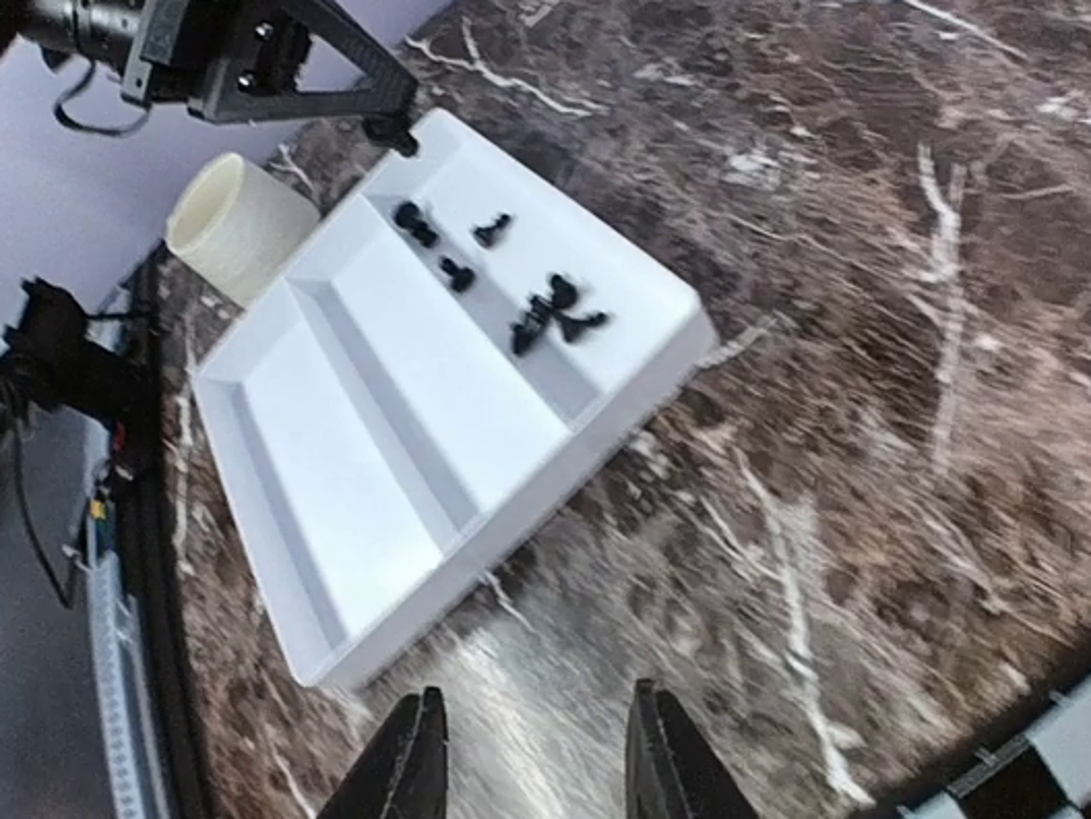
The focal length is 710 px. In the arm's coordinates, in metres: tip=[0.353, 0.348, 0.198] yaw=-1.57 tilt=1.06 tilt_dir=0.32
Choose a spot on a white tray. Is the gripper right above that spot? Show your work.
White tray: at (391, 449)
Where the gripper would land: (788, 718)
Error right in the picture ≈ -0.188 m
Error up in the picture ≈ 0.148 m
Picture right, in the arm's axes = (cos(yaw), sin(yaw)) = (cos(-1.57), sin(-1.57)) = (0.001, -1.000)
Picture up, in the arm's axes = (-sin(yaw), cos(yaw)) = (1.000, 0.001)
Move = error right × picture right + error up × picture up = -0.188 × (0.001, -1.000) + 0.148 × (1.000, 0.001) = (0.148, 0.188) m
New position = tip + move = (0.353, 0.348) + (0.148, 0.188) = (0.501, 0.536) m
Distance to move = √(0.148² + 0.188²) = 0.239 m
Lined up (within 0.02 m)? 0.239 ≥ 0.02, so no
